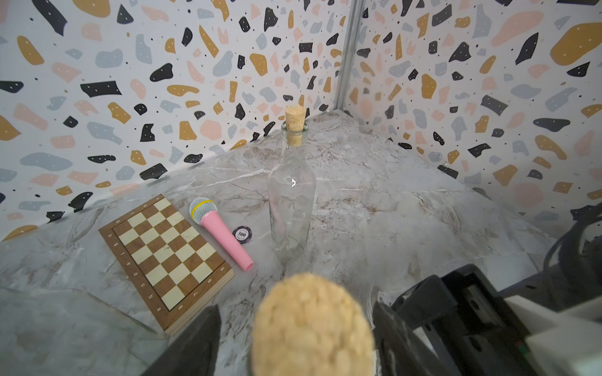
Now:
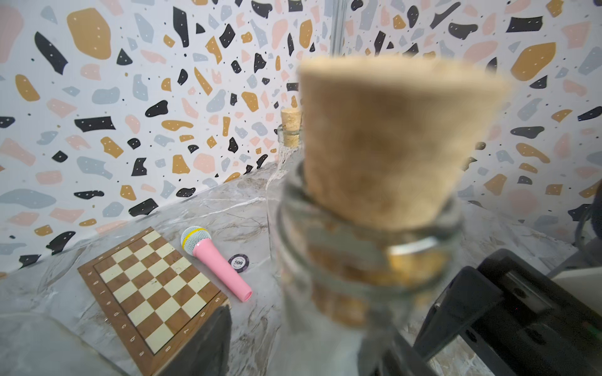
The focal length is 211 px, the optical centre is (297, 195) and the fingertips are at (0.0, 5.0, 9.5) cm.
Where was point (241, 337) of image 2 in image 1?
[242, 301]
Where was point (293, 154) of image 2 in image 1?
[294, 151]
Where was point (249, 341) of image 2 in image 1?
[249, 305]
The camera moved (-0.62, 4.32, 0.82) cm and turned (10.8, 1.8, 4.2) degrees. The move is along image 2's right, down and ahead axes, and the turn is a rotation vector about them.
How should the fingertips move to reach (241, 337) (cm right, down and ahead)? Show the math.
In image 1: (242, 301)
Lens distortion: small
Without the rotation = (242, 301) rotated by (-10.8, -1.8, -4.2) degrees = (238, 363)
Disparity in y = 363 - 337 = 26 px
Pixels from centre = 363 - 195 = 168 px
Depth = (focal length × move down - pixels from centre × move ahead) / disparity = (211 × 4.32 - 168 × 0.82) / 26 = (911.52 - 137.76) / 26 = 773.76 / 26 = 29.8 cm
Right of the camera ≈ -7.8 cm
Down from the camera ≈ 18.8 cm
From the fingertips = (right, down, depth) - fingertips = (-7.8, 18.8, 29.8) - (0.0, 5.0, 9.5) = (-7.8, 13.8, 20.3) cm
Between the fingers? no
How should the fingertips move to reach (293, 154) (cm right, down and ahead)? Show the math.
In image 1: (294, 151)
Lens distortion: small
Without the rotation = (294, 151) rotated by (-10.8, -1.8, -4.2) degrees = (286, 192)
Disparity in y = 192 - 154 = 38 px
Pixels from centre = 192 - 195 = -3 px
Depth = (focal length × move down - pixels from centre × move ahead) / disparity = (211 × 4.32 - (-3) × 0.82) / 38 = (911.52 - (-2.46)) / 38 = 913.98 / 38 = 24.1 cm
Right of the camera ≈ -0.5 cm
Down from the camera ≈ -4.3 cm
From the fingertips = (right, down, depth) - fingertips = (-0.5, -4.3, 24.1) - (0.0, 5.0, 9.5) = (-0.5, -9.3, 14.6) cm
Between the fingers? no
